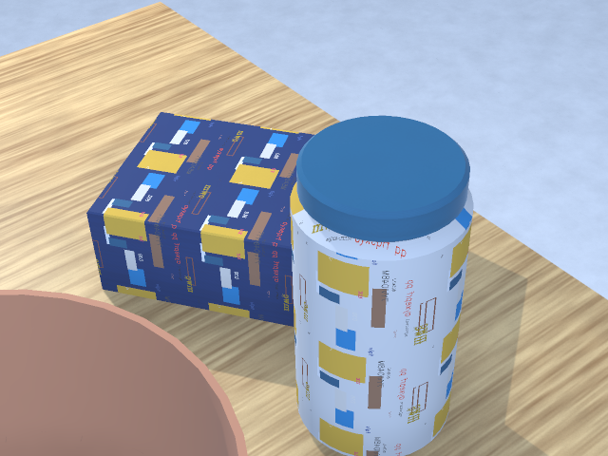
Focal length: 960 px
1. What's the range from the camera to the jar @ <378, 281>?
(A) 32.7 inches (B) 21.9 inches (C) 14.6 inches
(C) 14.6 inches
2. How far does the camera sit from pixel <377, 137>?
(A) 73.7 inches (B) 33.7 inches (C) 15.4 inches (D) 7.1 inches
(C) 15.4 inches
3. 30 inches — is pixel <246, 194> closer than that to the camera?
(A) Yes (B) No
(A) Yes
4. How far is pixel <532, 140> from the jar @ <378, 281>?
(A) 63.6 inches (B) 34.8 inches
(A) 63.6 inches
